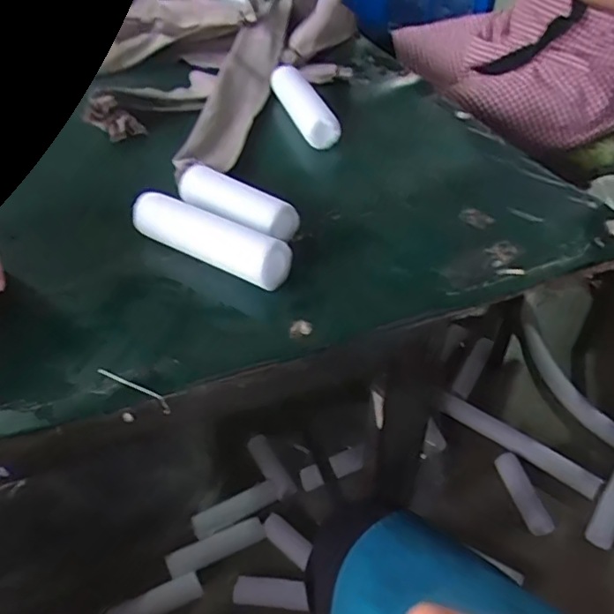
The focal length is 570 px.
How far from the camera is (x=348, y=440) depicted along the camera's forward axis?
46.71 inches

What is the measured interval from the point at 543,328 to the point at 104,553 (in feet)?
3.720

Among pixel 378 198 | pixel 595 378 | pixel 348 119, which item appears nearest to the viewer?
pixel 378 198

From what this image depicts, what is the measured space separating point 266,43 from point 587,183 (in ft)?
2.060

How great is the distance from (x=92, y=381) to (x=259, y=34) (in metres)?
0.700

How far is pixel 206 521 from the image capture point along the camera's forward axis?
1.050m

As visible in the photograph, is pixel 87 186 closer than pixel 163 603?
Yes

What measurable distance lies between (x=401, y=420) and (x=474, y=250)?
0.199 metres

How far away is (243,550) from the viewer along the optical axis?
3.442 ft

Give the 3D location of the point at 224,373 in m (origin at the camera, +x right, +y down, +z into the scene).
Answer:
(-0.066, 0.053, 0.454)

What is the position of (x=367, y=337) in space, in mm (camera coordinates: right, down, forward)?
(53, 27, 498)

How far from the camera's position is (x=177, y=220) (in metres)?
0.543

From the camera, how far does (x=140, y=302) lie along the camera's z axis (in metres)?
0.506

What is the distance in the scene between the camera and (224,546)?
1040 mm

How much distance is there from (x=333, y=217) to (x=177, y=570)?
739 millimetres

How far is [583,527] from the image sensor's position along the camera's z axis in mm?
1068

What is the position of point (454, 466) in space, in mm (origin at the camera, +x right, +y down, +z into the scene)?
(328, 354, 1265)

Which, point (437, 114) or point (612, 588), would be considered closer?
point (437, 114)

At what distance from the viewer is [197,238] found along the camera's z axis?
53.4 centimetres

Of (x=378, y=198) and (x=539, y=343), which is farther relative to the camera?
(x=539, y=343)

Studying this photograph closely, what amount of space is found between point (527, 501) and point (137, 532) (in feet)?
2.377

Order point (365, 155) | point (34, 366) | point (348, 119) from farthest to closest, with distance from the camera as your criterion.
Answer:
1. point (348, 119)
2. point (365, 155)
3. point (34, 366)

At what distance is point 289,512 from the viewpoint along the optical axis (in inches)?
42.74
